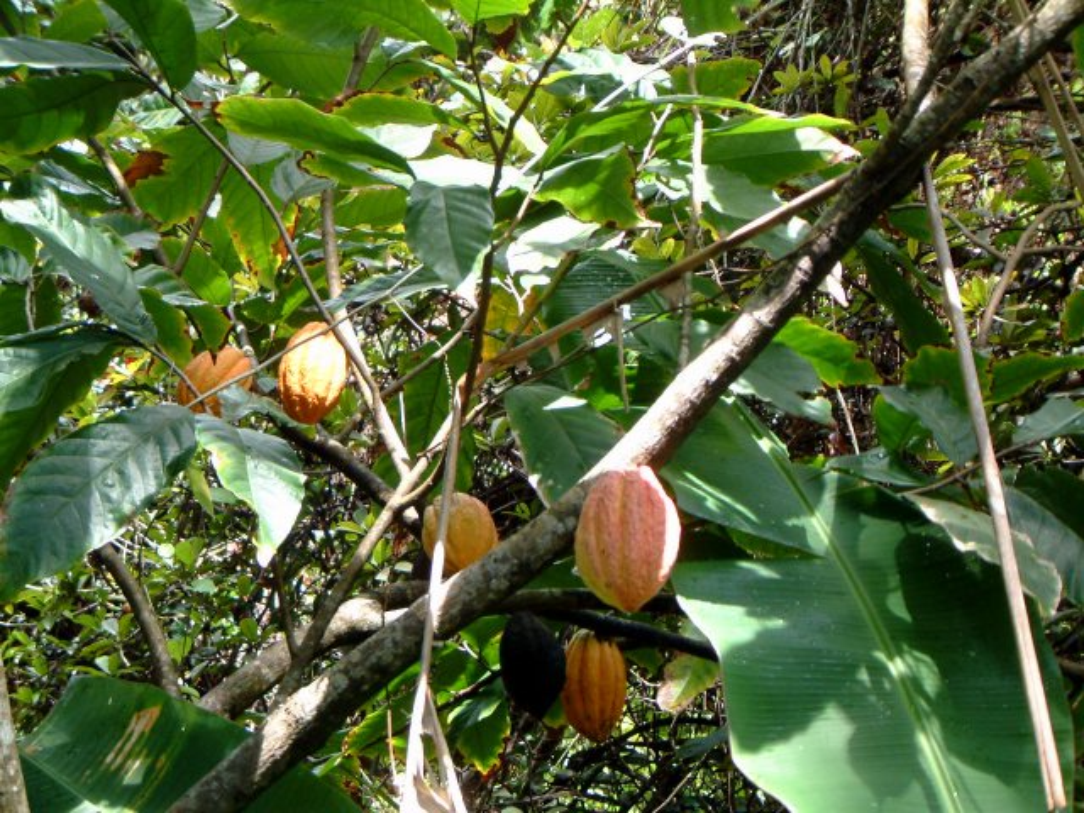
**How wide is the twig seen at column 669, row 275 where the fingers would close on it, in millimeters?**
14 mm.

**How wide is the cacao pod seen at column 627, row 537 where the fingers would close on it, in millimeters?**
107 mm.

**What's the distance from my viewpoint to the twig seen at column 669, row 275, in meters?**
2.017 m.

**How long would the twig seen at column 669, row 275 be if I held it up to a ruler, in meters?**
0.465 m.

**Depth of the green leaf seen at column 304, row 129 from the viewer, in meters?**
1.937 m.

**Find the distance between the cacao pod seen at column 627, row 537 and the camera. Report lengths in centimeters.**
180.1 cm.

